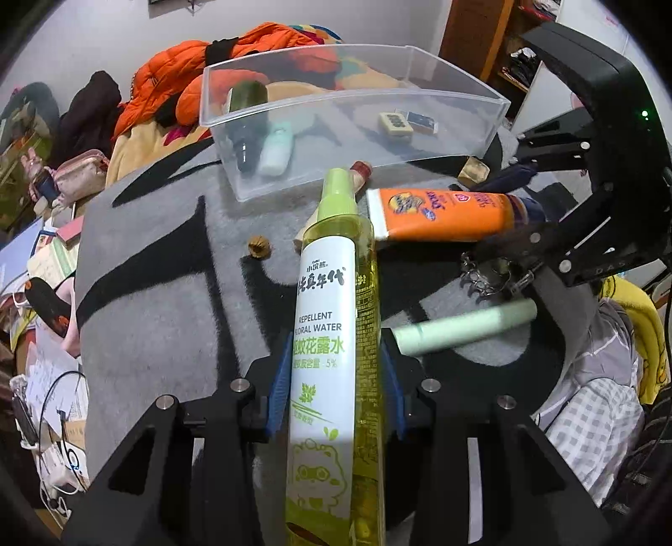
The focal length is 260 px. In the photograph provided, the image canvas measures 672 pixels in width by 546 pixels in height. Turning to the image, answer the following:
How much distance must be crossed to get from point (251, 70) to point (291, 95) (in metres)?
0.06

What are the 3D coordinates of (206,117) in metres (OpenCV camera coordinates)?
(-0.074, -0.087, 0.114)

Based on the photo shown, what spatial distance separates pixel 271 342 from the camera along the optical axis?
0.13m

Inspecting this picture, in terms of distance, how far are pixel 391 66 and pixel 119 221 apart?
1.143ft

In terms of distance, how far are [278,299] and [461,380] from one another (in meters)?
0.11

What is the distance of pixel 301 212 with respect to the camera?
17.3 centimetres

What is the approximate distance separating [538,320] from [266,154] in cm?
22.0

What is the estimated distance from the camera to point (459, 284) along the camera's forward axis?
15.5 centimetres

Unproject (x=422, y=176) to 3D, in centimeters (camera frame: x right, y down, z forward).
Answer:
(7.4, -8.2, 20.3)

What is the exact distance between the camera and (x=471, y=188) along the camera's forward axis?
0.17 meters

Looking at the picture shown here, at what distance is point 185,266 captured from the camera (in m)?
0.14

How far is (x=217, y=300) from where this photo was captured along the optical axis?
139 mm

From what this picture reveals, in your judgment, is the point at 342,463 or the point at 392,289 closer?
the point at 342,463

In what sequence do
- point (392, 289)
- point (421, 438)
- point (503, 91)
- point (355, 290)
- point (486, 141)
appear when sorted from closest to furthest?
1. point (421, 438)
2. point (355, 290)
3. point (392, 289)
4. point (486, 141)
5. point (503, 91)

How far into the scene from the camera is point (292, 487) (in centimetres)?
7.3

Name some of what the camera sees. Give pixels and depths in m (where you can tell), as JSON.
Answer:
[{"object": "walnut", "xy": [257, 246], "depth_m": 0.150}, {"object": "clear plastic bin", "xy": [461, 125]}, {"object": "dark green bottle", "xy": [247, 104]}, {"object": "pale green tube", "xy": [461, 329], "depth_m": 0.126}, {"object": "yellow-green floral water bottle", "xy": [331, 337]}, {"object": "small tan box", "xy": [393, 122], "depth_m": 0.161}]

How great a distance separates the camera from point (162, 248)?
148mm

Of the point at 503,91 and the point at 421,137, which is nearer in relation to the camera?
the point at 421,137
